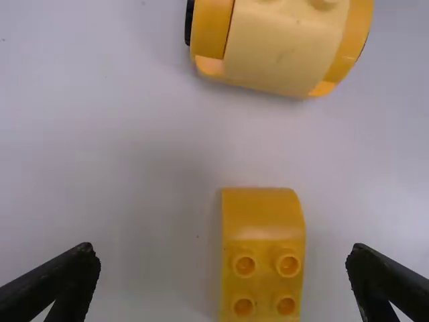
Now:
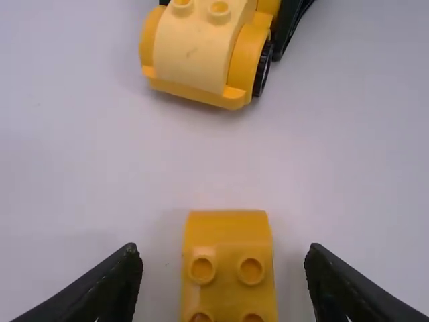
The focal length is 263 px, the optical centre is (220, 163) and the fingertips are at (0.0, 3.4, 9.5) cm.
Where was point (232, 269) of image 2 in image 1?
[271, 261]
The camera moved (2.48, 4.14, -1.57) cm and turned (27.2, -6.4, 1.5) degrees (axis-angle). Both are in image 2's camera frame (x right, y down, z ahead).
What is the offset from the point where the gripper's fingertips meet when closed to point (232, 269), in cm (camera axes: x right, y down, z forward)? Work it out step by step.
Match in image 1: (271, 261)
Lens distortion: small
Without the rotation = (271, 261) rotated by (-27.2, 6.4, -1.5) degrees = (336, 457)
Disparity in y = 457 − 269 = 188 px
Pixels from centre = 457 − 163 = 294 px
Depth = (focal length × move down − pixels from centre × move ahead) / disparity = (263 × 4.14 − 294 × (-1.57)) / 188 = (1088.82 − (-461.58)) / 188 = 1550.4 / 188 = 8.2 cm
Right of the camera = (x − centre x) × depth / focal length = (232 − 220) × 8.2 / 263 = 0.4 cm
Down from the camera = (y − centre y) × depth / focal length = (269 − 163) × 8.2 / 263 = 3.3 cm
Offset = (right, down, depth) − fingertips = (0.4, 3.3, 8.2) − (0.0, 3.4, 9.5) = (0.4, -0.1, -1.3) cm
Would the fingertips close on that exact spot? yes
